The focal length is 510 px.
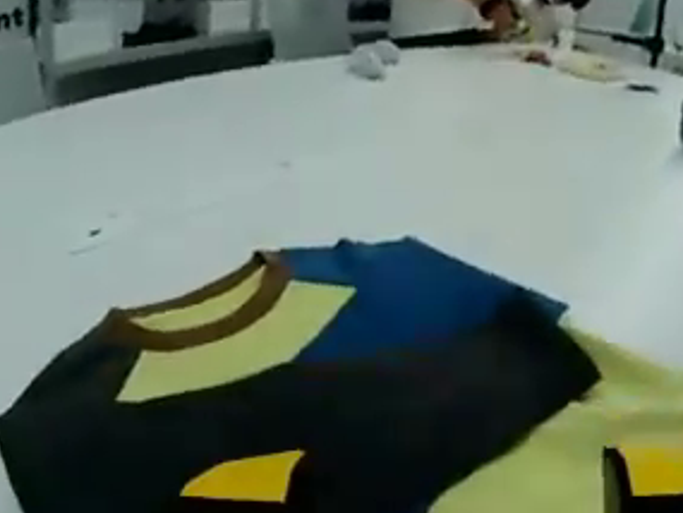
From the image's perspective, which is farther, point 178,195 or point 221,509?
point 178,195

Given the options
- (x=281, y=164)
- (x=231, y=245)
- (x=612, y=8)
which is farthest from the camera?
(x=612, y=8)

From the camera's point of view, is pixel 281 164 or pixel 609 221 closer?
pixel 609 221

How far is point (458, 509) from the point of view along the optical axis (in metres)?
0.201

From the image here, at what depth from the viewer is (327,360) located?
0.289 meters

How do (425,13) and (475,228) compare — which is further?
(425,13)

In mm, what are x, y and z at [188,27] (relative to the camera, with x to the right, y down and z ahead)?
(-727, -977, 2028)

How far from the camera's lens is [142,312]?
1.078 ft

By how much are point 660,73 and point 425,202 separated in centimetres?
148.4

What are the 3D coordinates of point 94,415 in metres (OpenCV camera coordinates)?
(-0.140, 0.086, 0.247)

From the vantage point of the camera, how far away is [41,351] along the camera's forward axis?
0.294 m

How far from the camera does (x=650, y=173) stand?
0.551 meters

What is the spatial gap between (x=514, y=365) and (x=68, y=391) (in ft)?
0.854

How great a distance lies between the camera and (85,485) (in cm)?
20.7

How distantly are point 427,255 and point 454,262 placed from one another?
0.022 m

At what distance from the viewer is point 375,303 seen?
1.102ft

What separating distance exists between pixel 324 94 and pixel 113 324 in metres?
0.653

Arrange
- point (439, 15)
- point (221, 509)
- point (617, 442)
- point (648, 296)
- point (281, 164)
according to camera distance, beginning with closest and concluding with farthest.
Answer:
1. point (221, 509)
2. point (617, 442)
3. point (648, 296)
4. point (281, 164)
5. point (439, 15)

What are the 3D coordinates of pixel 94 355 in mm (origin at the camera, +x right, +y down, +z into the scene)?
(-157, 62, 287)

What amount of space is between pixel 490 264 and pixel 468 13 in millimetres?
1445

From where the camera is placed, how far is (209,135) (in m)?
0.667

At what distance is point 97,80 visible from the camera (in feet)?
7.265

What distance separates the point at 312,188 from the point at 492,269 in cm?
21.0
